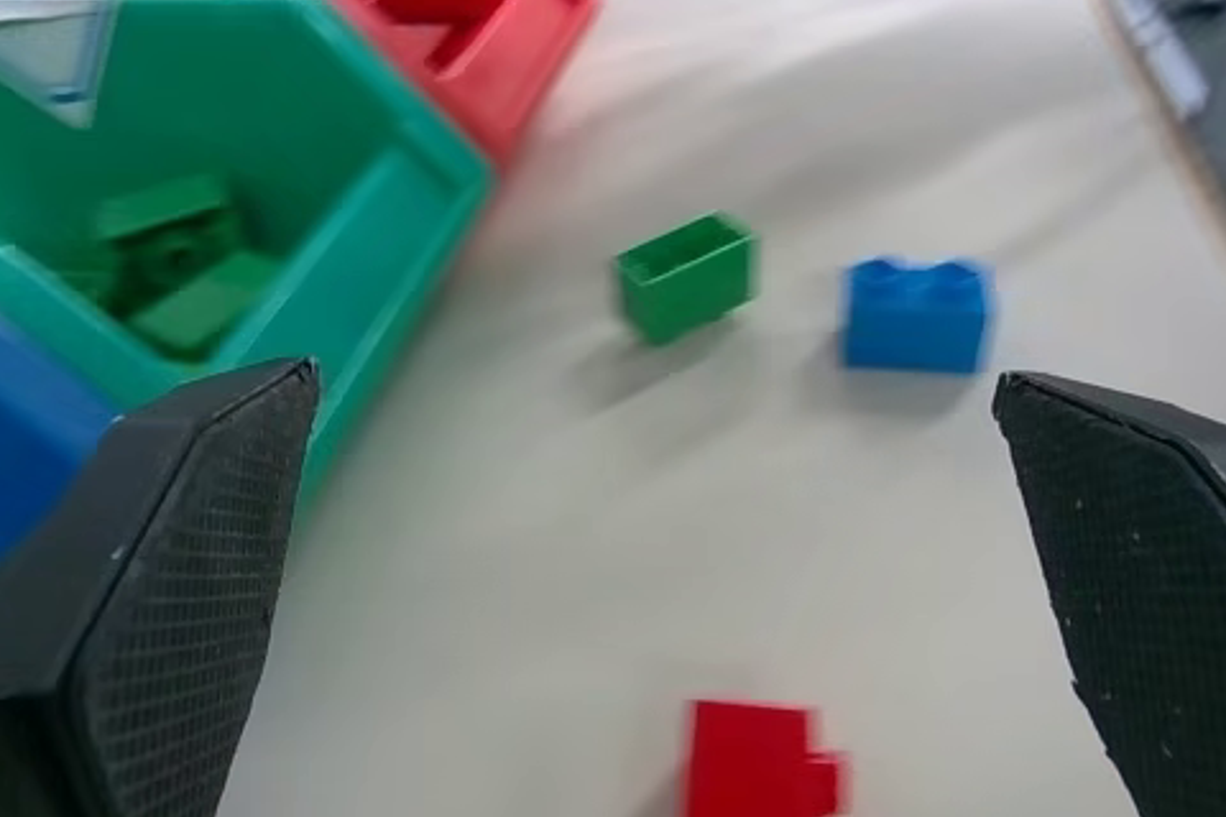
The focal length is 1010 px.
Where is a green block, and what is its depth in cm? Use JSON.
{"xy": [680, 279], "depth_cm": 24.8}
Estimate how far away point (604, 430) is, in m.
0.241
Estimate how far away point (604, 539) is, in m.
0.215
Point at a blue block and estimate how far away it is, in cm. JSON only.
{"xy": [913, 317], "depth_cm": 23.3}
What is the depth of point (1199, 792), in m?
0.069
